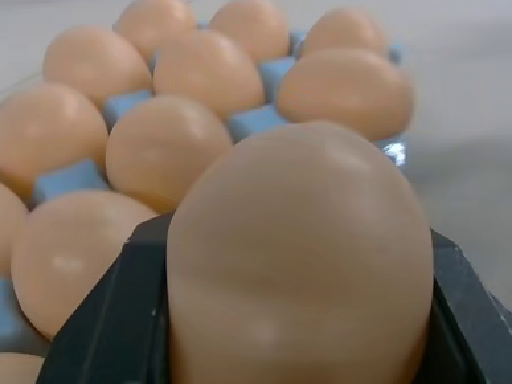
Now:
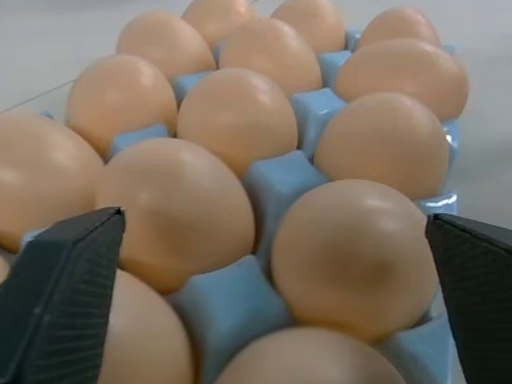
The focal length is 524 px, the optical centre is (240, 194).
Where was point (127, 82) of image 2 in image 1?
[48, 111]
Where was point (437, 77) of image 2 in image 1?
[377, 96]
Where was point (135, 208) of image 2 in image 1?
[42, 268]
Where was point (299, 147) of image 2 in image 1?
hidden
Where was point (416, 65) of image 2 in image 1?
[355, 84]
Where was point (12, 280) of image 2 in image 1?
on the gripper
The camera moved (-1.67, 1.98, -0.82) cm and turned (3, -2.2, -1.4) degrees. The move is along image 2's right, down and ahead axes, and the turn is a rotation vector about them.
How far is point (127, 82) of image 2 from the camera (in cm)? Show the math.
In image 1: (48, 111)
Lens distortion: small
With the camera's turn undone = (48, 111) rotated by (-3, 2.2, 1.4) degrees = (73, 135)
Disparity in x = 73 - 127 = -54 px
Pixels from centre = 73 - 240 = -167 px
Depth = (focal length × move right - pixels from centre × move ahead) / disparity = (524 × (-1.67) - (-167) × (-0.82)) / (-54) = (-875.08 - 136.94) / (-54) = -1012.02 / (-54) = 18.7 cm
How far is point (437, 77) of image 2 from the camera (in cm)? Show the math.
In image 1: (377, 96)
Lens distortion: small
With the camera's turn undone = (377, 96) rotated by (-3, 2.2, 1.4) degrees = (400, 127)
Disparity in y = 127 - 77 = 50 px
Pixels from centre = 127 - 194 = -67 px
Depth = (focal length × move down - pixels from centre × move ahead) / disparity = (524 × 1.98 - (-67) × (-0.82)) / 50 = (1037.52 - 54.94) / 50 = 982.58 / 50 = 19.7 cm
